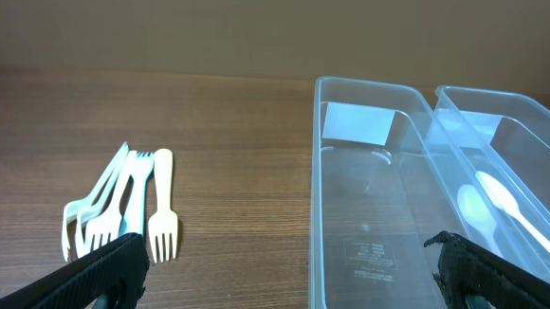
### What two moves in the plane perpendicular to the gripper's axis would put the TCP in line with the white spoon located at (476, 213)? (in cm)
17.4 cm to the right, then 11.9 cm down

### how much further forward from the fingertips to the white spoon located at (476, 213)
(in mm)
~159 mm

